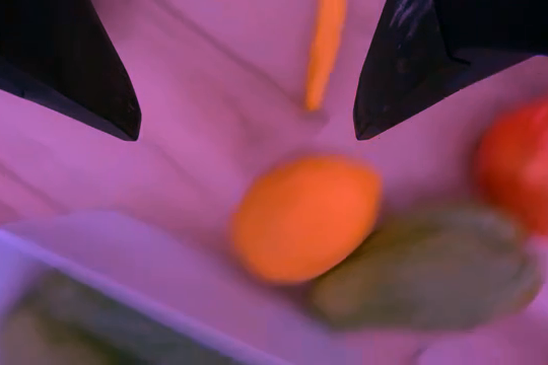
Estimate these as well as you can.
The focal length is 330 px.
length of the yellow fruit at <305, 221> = 78 mm
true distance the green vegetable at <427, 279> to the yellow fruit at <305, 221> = 56 mm
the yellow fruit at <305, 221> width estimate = 53 mm
